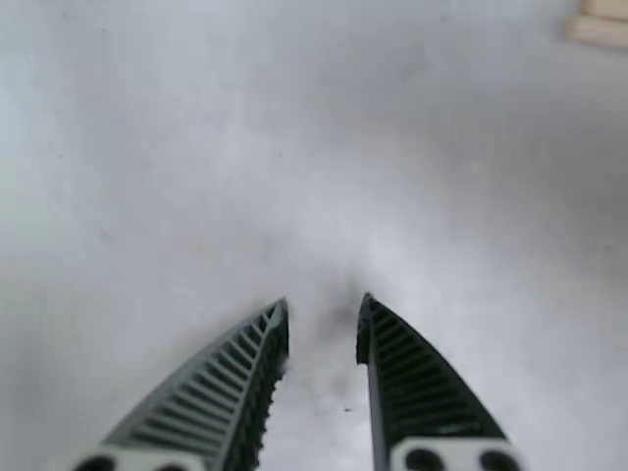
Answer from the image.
**What's the range from the camera to the white counter at 294,146, in cm? Roughly is fine.**
13 centimeters

**Checking: how far is the spot at 36,301 from my camera right now, in cm? Roughly is fine.**
15 centimeters

**Estimate the distance that separates the spot at 509,403 and the white counter at 294,146. (in cm) Roughly is fine.**
10 centimeters

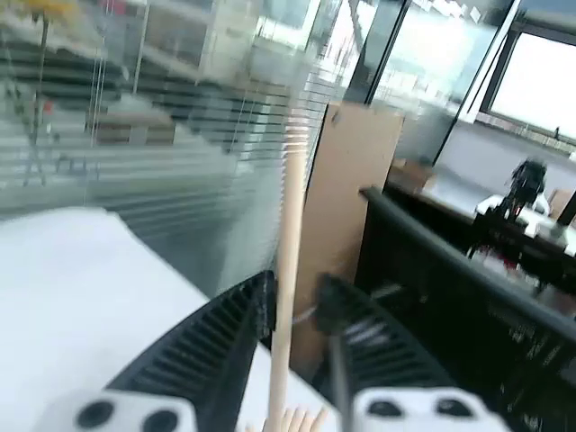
**What's the range from the camera to the spot at 45,264, in cm? Roughly is fine.**
51 centimeters

**Checking: how far is the spot at 102,229 from my camera right now, in cm? Roughly is fine.**
61 centimeters

**Estimate the distance that separates the spot at 163,322 and the spot at 45,264. (in cm) Roughly is fine.**
17 centimeters

